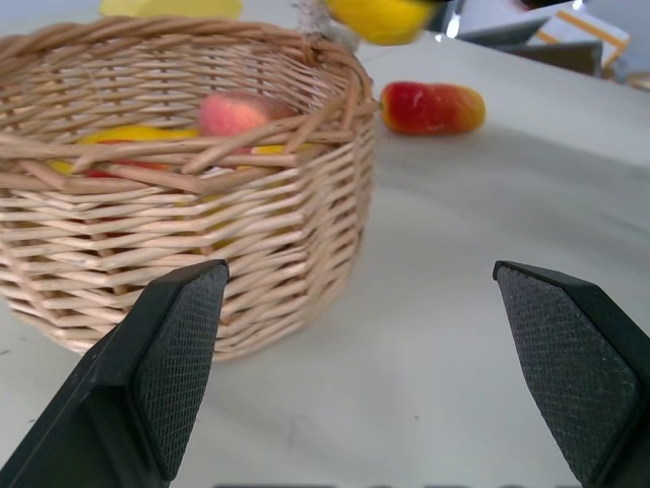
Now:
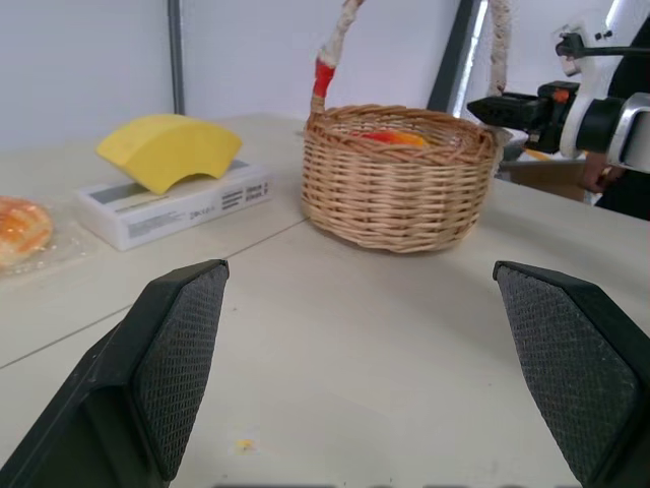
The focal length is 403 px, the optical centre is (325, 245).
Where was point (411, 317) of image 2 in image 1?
[430, 176]
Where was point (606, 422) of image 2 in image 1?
on the gripper
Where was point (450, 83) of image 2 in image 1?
out of view
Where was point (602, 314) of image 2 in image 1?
on the gripper
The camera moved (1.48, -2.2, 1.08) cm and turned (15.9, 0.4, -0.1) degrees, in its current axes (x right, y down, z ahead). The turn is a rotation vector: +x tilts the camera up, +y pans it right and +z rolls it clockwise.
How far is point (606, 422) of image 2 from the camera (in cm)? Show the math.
Match in image 1: it moves with the camera, so can't triangulate
Estimated depth ≈ 6.3 cm
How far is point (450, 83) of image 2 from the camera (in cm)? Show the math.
Match in image 1: out of view, so can't triangulate
Estimated depth ≈ 111.6 cm
